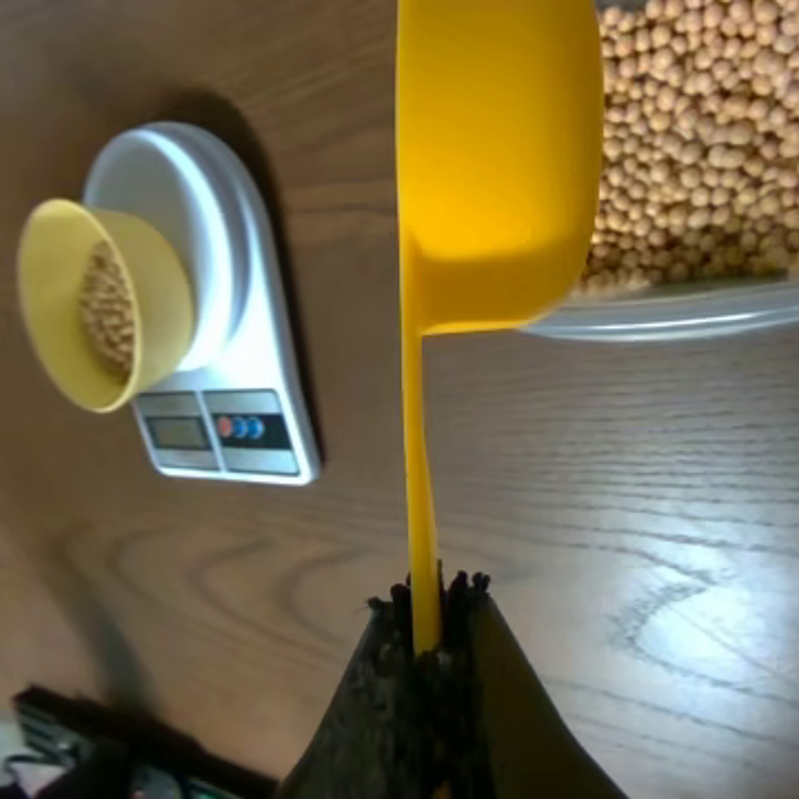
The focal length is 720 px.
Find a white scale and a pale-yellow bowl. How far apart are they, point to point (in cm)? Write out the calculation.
White scale: pixel (223, 413), depth ≈ 44.8 cm
Pale-yellow bowl: pixel (94, 389), depth ≈ 42.4 cm
Difference in the image plane ≈ 7.2 cm
Depth difference = 44.8 - 42.4 = 2.4 cm
Distance = √(difference in the image plane² + depth difference²) = √(7.2² + 2.4²) = 7.6 cm
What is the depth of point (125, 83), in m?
0.459
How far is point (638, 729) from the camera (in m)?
0.354
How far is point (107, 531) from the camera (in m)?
0.600
